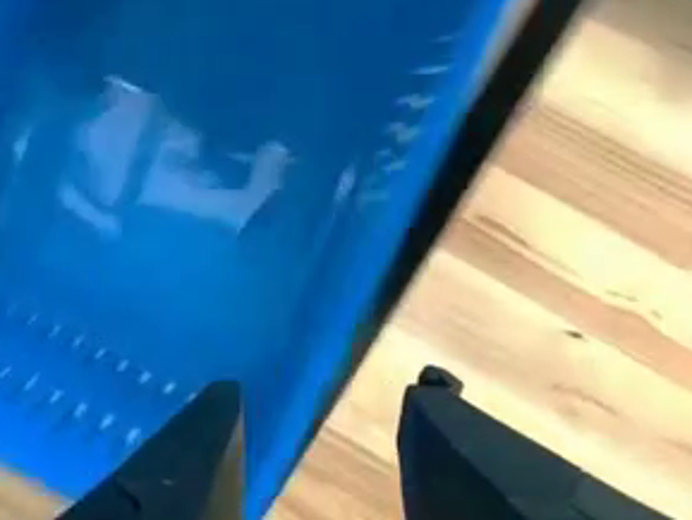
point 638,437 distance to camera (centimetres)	38.0
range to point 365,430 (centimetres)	38.7
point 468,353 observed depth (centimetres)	37.8
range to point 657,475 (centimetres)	38.2
